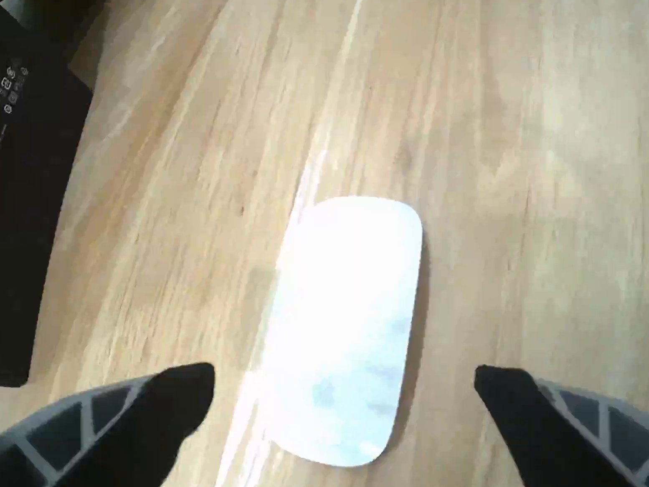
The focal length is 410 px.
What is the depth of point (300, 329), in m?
0.165
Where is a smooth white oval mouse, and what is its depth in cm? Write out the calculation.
Position in the image: (334, 355)
Edges: (318, 462), (359, 197)
Size in the image = √((359 − 318)² + (462 − 197)²) = 268 px
True size ≈ 11.2 cm
Depth = focal length × true size ÷ size in the image = 410 × 11.2 ÷ 268 = 17.1 cm
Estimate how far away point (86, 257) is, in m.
0.225
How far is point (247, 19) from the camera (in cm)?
25.7
